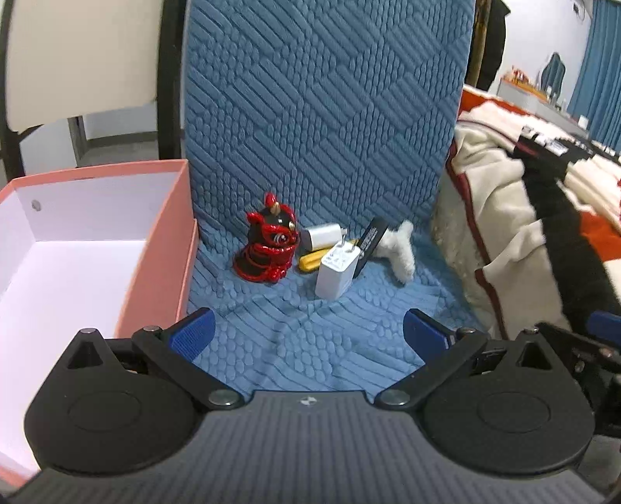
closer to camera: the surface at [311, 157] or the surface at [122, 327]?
Closer: the surface at [122, 327]

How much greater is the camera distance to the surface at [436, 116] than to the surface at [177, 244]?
That's about 0.074 meters.

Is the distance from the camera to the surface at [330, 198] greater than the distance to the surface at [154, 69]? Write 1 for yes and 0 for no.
1

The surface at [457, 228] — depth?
Close to 0.389 meters.

